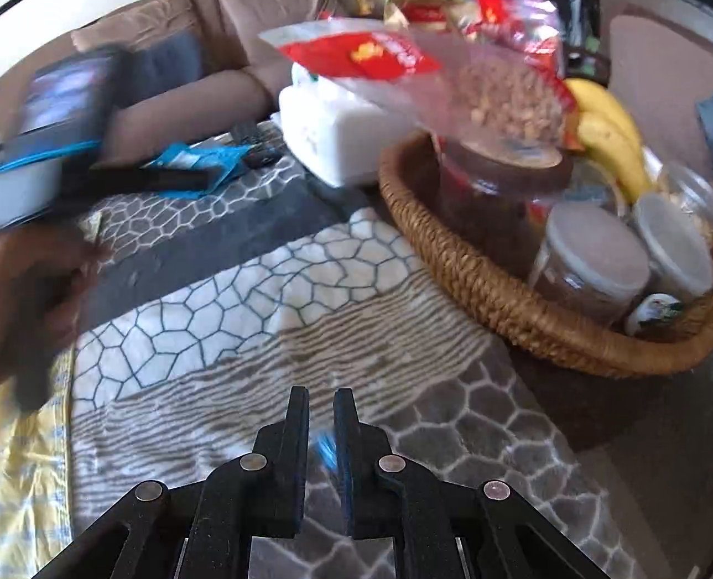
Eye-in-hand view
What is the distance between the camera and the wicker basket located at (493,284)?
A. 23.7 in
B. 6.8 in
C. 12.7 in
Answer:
B
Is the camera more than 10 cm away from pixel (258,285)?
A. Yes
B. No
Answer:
A
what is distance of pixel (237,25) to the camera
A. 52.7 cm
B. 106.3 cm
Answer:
B
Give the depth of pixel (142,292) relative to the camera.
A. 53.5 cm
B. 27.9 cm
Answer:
B
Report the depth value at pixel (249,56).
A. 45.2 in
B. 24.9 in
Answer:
A
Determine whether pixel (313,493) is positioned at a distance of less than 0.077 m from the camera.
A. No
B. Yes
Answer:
A
